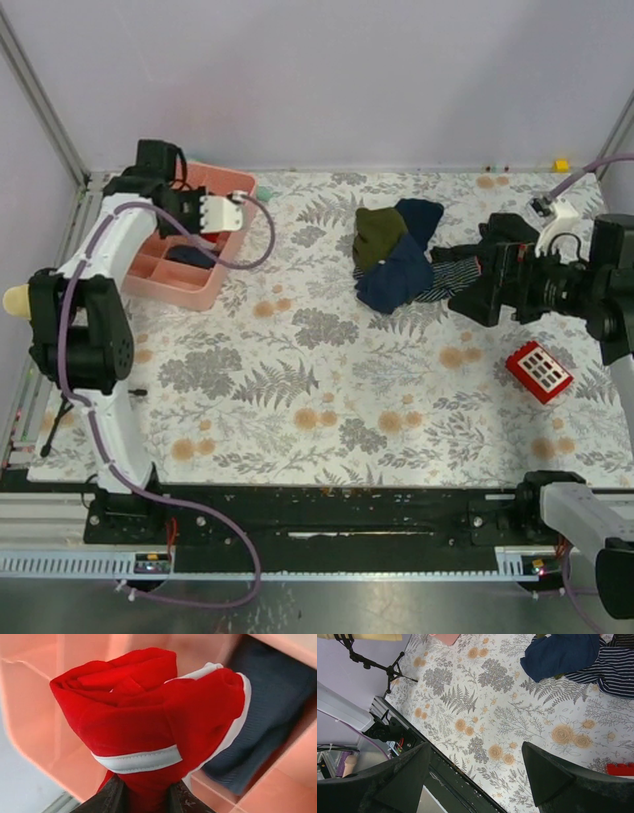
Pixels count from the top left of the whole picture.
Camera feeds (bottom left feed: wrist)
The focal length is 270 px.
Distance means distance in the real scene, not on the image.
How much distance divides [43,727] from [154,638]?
6.83 inches

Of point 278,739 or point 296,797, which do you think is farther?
point 296,797

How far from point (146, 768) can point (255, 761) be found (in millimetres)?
98

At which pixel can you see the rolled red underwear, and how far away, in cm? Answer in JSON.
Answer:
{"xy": [147, 717], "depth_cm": 9.6}

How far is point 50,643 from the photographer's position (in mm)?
249

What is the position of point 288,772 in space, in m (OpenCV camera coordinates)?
(0.110, 0.042, 0.228)

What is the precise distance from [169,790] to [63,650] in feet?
0.535

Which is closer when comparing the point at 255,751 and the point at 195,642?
the point at 255,751

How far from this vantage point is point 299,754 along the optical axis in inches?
8.47

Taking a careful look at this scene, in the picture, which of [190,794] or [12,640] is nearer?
[190,794]

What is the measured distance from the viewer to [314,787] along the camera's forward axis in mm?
224

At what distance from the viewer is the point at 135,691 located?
10.7cm

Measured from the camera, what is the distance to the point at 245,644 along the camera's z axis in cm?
15.4

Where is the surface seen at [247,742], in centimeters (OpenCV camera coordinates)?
(5.7, 1.3, 17.2)

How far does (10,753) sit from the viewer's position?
0.371m

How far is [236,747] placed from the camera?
176 millimetres

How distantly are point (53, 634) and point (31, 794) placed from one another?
291 mm

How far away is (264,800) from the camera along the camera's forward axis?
210mm
